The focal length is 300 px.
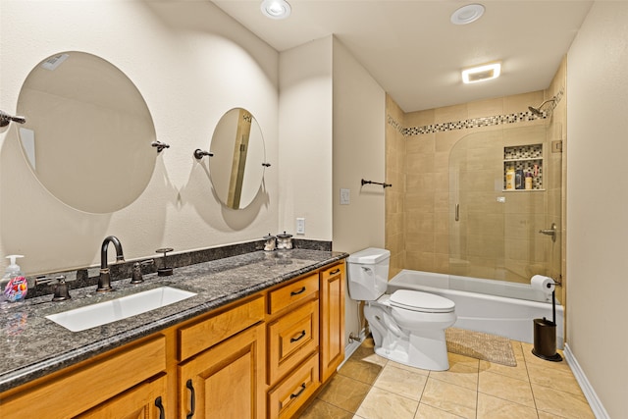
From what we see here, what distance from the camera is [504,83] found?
2943 mm

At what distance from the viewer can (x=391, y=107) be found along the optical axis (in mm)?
3344

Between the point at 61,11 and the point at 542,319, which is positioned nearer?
the point at 61,11

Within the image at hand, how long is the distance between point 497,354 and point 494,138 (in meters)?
1.98

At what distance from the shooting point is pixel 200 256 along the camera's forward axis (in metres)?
1.72

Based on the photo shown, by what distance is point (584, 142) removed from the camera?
6.38 feet

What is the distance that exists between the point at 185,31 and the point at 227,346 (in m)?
1.65

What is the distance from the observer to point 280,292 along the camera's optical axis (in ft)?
4.62

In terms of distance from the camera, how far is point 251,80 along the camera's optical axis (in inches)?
83.0

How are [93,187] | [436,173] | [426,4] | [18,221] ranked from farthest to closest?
[436,173], [426,4], [93,187], [18,221]

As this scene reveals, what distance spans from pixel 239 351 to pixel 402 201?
3035 mm

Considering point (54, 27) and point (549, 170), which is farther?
point (549, 170)

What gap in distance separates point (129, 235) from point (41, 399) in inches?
33.5

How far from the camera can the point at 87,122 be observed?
1263mm

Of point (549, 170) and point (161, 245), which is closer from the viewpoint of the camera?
point (161, 245)

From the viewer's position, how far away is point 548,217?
2705 millimetres

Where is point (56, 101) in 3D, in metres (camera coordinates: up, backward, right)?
(0.43, -1.17, -1.02)

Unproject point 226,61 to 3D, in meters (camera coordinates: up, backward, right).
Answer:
(0.95, -1.90, -0.56)

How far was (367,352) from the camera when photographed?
238 centimetres

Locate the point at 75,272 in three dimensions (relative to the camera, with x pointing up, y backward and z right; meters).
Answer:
(-0.25, -1.20, -0.97)

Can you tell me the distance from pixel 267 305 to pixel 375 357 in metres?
1.38

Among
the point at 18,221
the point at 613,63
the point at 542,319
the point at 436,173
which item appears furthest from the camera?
the point at 436,173

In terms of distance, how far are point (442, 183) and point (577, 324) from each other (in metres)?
1.91
